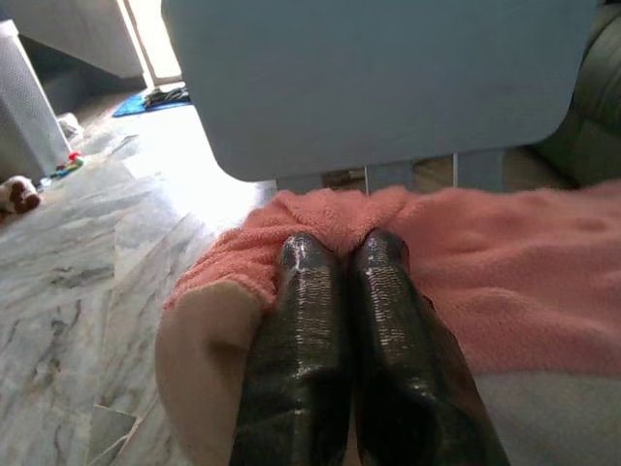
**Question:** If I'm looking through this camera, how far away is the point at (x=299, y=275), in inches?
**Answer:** 2.9

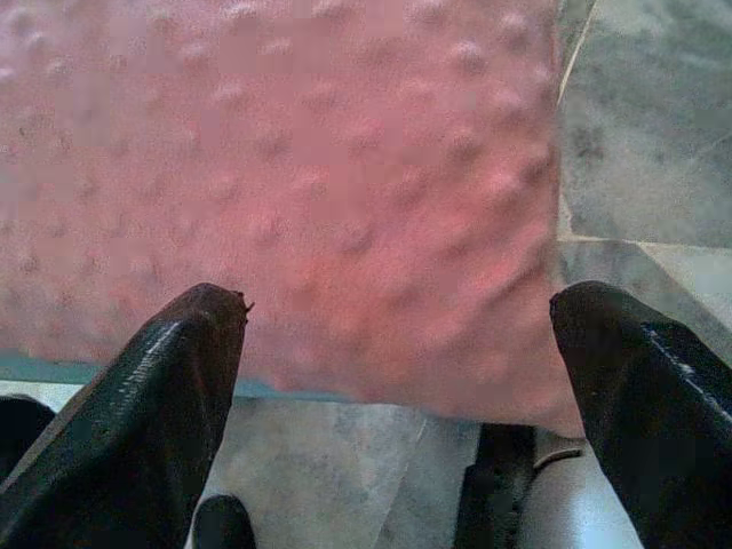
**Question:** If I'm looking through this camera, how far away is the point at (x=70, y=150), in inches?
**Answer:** 6.1

